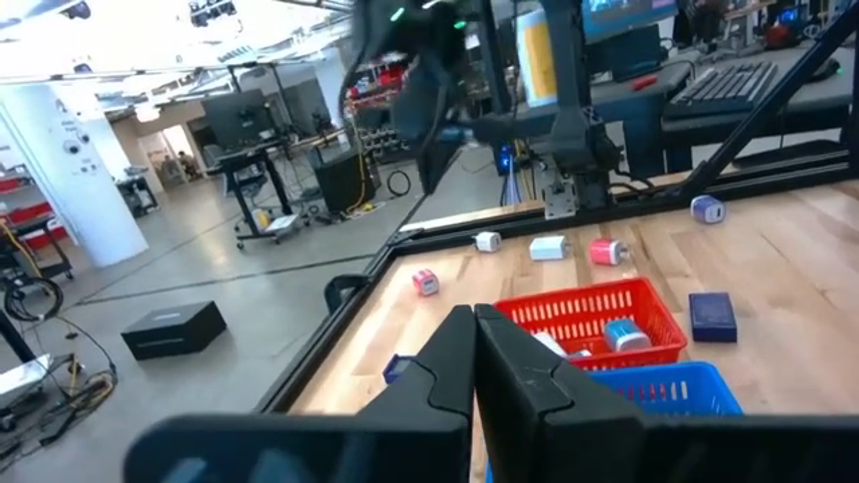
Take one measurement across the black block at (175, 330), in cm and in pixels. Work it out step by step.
True span ≈ 62.0 cm
Edge pixels: (124, 339), (225, 323)
Apparent span = √((225 - 124)² + (339 - 323)²) = 102 px
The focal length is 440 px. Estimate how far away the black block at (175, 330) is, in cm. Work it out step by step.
Distance = focal length · true span / apparent span = 440 · 62.0 / 102 = 267.5 cm
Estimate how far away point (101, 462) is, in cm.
187.5
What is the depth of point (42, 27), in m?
4.297
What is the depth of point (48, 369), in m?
2.600
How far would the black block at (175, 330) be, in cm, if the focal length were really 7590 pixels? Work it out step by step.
Distance = focal length · true span / apparent span = 7590 · 62.0 / 102 = 4613.5 cm
